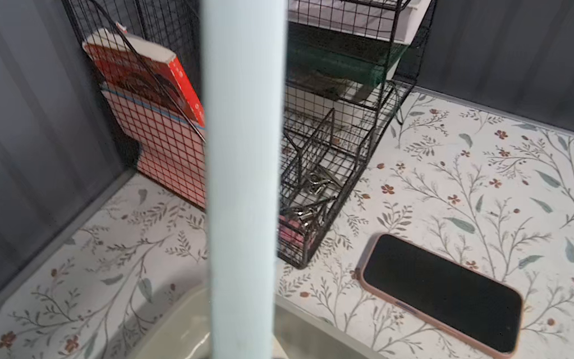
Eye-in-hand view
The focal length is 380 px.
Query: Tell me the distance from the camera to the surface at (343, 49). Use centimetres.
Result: Approximately 49.9 cm.
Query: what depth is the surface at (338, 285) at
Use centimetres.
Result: Approximately 43.7 cm.
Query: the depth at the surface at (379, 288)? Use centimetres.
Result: Approximately 42.6 cm.
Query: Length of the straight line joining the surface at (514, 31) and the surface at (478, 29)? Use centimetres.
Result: Approximately 4.6 cm.
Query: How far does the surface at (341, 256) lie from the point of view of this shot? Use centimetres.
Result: Approximately 46.0 cm.
